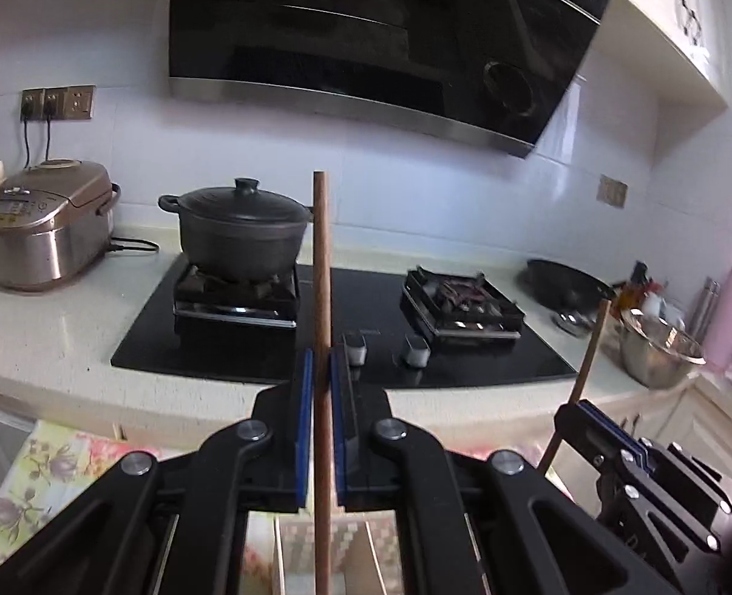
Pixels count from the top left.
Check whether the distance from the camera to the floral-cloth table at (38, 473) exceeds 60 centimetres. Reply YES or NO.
NO
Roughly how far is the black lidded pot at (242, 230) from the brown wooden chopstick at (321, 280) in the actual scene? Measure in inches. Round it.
Approximately 17 inches
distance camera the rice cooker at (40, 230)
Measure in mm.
Approximately 447 millimetres
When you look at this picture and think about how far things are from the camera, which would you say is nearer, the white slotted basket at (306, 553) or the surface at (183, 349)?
The white slotted basket at (306, 553)
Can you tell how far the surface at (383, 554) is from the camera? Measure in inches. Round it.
Approximately 12 inches
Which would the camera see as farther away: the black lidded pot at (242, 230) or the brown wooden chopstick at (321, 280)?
The black lidded pot
